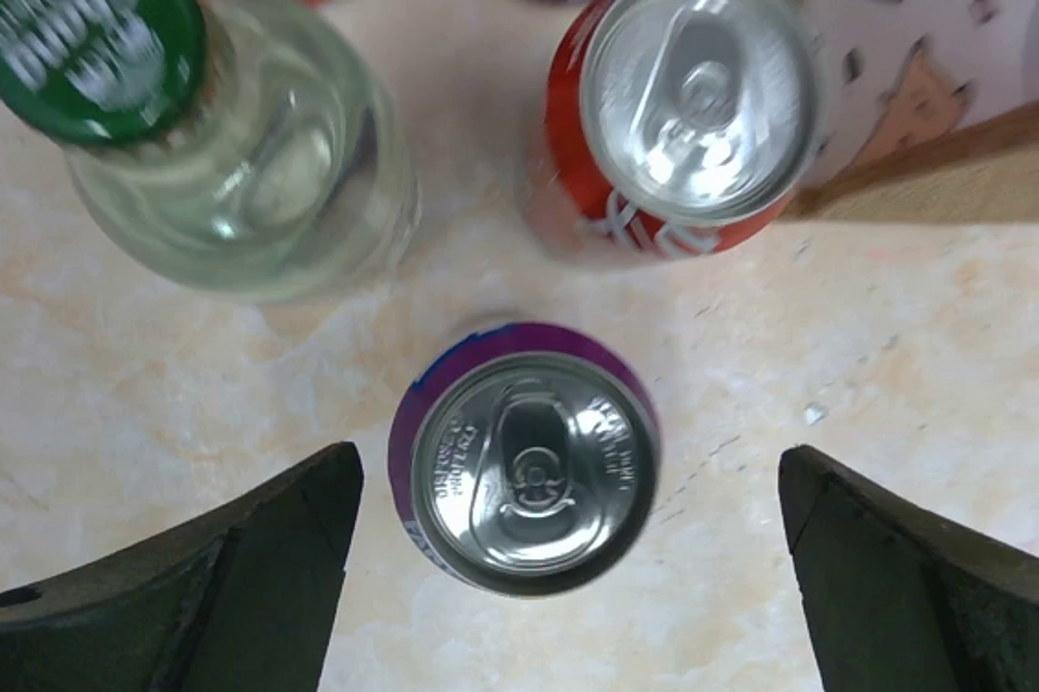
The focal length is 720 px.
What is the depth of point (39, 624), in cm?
6.2
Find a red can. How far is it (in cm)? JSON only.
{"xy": [677, 137], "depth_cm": 15.5}
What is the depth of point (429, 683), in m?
0.27
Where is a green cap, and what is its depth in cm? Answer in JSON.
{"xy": [89, 23], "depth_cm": 8.7}
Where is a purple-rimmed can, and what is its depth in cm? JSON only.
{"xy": [526, 437], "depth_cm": 15.2}
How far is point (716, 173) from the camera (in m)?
0.16
